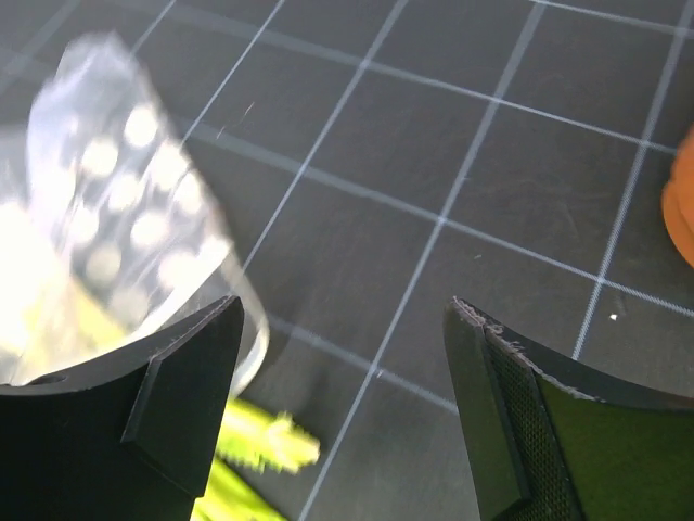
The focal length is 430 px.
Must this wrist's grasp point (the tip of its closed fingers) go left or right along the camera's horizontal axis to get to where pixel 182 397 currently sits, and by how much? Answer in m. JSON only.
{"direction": "left", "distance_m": 0.036}

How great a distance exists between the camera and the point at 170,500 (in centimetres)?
9.3

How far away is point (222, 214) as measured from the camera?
309 mm

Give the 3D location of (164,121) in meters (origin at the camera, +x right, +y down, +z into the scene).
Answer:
(-0.152, -0.115, 0.348)

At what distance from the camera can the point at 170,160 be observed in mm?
332

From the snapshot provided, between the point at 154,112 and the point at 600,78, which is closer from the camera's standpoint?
the point at 600,78

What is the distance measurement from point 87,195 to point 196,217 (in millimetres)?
98

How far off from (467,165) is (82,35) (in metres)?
0.382

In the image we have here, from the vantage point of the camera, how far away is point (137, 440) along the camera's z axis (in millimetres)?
78

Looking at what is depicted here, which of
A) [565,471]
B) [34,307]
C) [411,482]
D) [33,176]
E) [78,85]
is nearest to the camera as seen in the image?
[565,471]

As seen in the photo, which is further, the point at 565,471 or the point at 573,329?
the point at 573,329

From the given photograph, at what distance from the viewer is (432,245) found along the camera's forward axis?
0.919 ft

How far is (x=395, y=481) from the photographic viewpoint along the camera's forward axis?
0.234m

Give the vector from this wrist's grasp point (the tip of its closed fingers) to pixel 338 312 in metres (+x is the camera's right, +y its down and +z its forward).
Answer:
(-0.004, 0.015, 0.123)

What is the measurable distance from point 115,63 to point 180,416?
0.394 metres

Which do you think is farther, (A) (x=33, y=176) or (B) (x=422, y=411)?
(A) (x=33, y=176)

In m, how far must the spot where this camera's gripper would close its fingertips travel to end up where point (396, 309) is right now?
0.124

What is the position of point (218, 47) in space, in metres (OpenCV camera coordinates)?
(-0.115, -0.187, 0.371)

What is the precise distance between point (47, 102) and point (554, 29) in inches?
17.09

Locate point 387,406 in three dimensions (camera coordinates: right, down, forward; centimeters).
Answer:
(2.3, 8.6, 24.8)

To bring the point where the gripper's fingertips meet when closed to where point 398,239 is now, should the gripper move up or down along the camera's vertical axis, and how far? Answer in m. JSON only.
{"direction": "up", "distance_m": 0.032}

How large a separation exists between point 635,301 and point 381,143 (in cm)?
19.4

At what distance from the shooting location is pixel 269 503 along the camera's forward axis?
0.782ft

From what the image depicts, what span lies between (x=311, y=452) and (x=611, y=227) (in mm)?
229

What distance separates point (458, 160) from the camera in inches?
11.81

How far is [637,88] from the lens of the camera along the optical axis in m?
0.302

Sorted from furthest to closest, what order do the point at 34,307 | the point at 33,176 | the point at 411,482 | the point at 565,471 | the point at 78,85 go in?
the point at 78,85 > the point at 33,176 > the point at 34,307 > the point at 411,482 > the point at 565,471
